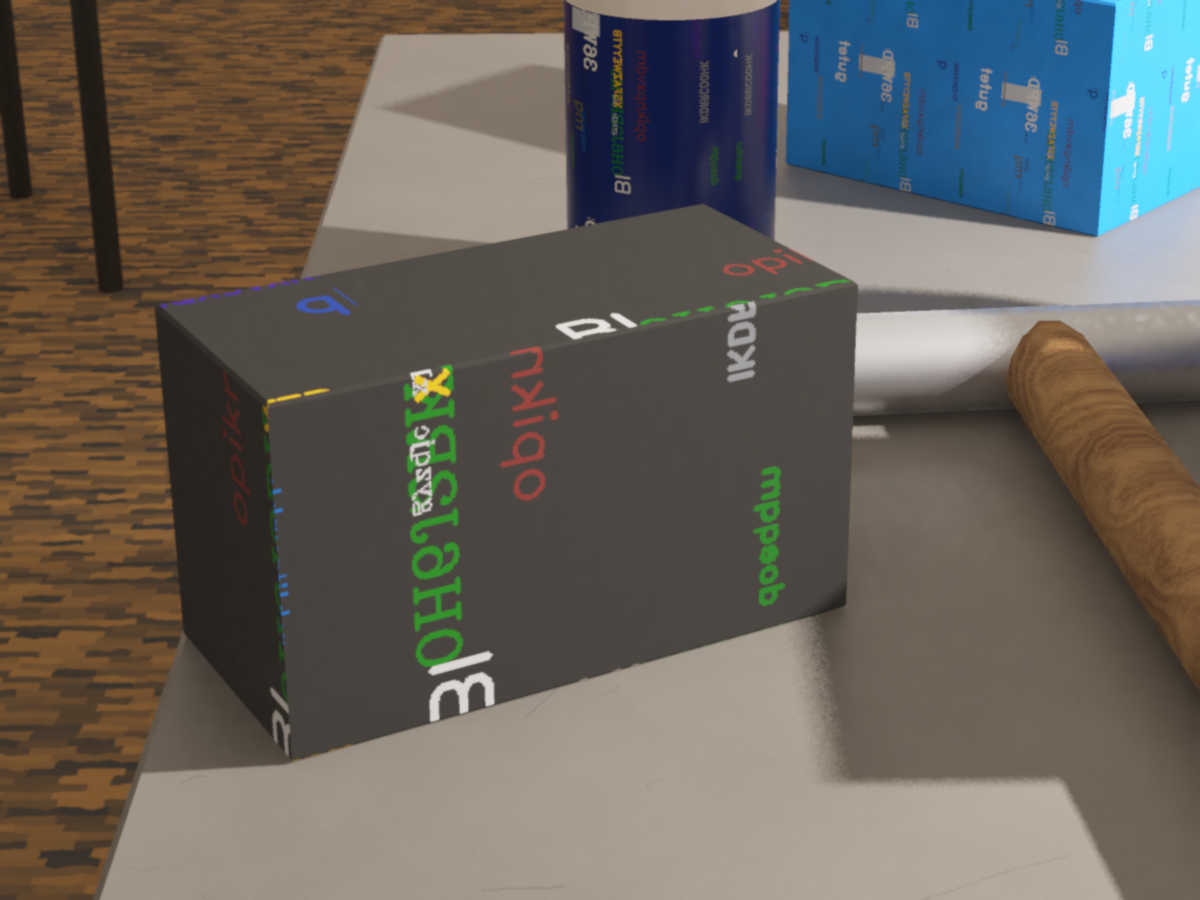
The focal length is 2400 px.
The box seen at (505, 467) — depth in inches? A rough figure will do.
roughly 18 in

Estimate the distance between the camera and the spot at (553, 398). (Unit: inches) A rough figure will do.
roughly 18 in

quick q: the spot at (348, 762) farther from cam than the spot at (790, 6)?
no

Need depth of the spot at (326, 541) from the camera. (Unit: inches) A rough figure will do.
roughly 18 in

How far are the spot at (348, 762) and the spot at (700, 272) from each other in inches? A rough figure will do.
roughly 5 in

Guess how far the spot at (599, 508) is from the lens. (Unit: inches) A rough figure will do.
roughly 19 in

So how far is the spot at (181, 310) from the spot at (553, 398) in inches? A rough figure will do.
roughly 3 in

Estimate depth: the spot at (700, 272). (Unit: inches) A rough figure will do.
roughly 20 in

